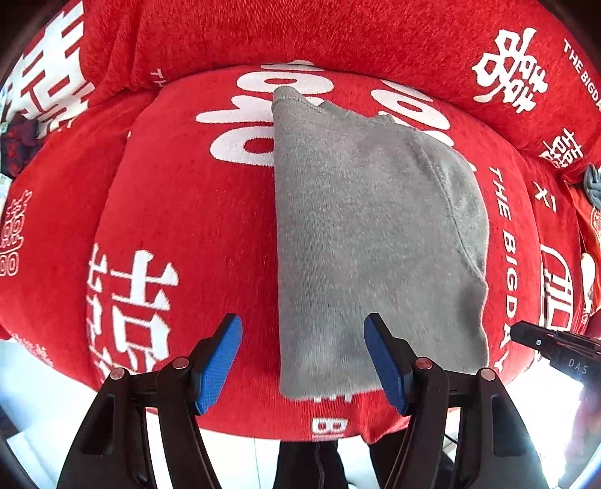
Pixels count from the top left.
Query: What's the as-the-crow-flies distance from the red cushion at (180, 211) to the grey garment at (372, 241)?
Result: 7.3 inches
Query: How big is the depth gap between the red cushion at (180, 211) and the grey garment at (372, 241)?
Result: 1.5 inches
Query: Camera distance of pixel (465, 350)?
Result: 6.7 inches
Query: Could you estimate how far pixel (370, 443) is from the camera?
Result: 8.4 inches
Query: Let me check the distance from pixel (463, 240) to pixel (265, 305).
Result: 7.8 inches
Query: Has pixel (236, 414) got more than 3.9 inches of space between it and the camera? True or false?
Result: true
